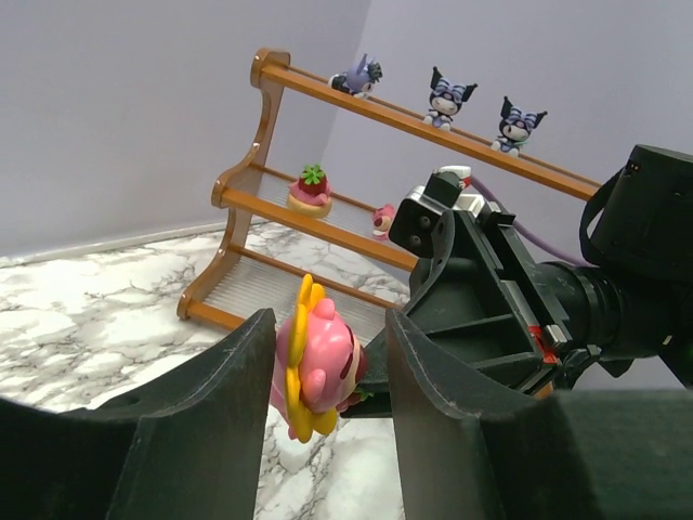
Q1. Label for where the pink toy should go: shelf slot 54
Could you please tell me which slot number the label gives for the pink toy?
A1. The label gives shelf slot 54 for the pink toy.

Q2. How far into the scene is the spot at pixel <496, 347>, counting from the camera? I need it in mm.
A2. 193 mm

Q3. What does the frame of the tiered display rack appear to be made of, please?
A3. The frame of the rack appears to be made of wood.

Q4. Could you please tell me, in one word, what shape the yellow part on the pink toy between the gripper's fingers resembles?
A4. Flower

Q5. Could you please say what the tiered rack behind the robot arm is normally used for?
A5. It is normally used for displaying or storing small items.

